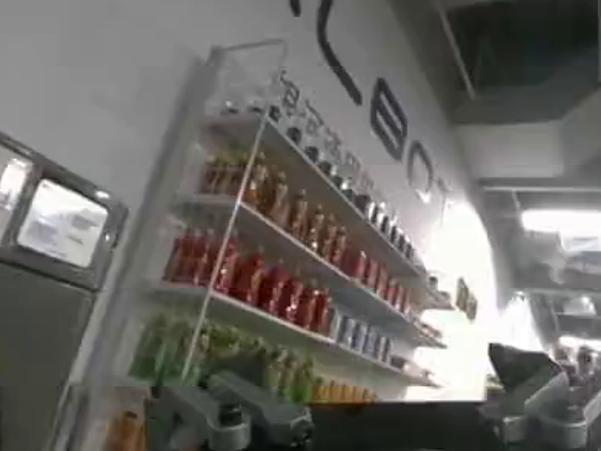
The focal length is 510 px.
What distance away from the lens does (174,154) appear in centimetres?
194.7

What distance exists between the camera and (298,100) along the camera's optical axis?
8.710 ft

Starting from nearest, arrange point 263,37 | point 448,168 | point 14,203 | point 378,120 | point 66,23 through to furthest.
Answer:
point 14,203 < point 66,23 < point 263,37 < point 378,120 < point 448,168

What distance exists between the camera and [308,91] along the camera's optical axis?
2721mm

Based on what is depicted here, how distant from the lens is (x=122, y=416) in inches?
68.66

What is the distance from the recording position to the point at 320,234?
235.1cm

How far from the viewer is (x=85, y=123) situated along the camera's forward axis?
1655mm

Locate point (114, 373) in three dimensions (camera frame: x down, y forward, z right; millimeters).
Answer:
(486, 1741, -607)

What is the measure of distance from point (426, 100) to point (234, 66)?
2.632 m

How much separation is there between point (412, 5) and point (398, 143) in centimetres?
110.6

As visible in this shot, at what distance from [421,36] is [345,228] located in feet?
7.531

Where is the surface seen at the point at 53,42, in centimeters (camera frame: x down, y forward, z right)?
(-52.8, 156.3, -70.9)

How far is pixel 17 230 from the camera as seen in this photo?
63.7 centimetres

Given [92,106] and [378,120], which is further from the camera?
[378,120]

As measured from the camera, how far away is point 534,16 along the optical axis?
4.308 meters

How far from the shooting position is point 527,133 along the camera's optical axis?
4.555 metres

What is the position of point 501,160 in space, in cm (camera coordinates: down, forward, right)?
(-68.3, 518.5, 212.8)

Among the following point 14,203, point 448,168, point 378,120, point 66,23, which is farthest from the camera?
point 448,168

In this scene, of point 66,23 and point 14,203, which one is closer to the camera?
point 14,203

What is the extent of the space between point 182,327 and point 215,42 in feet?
3.726

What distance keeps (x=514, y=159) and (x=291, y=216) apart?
12.263 feet

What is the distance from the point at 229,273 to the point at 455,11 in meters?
3.604

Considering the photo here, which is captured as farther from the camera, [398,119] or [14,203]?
[398,119]
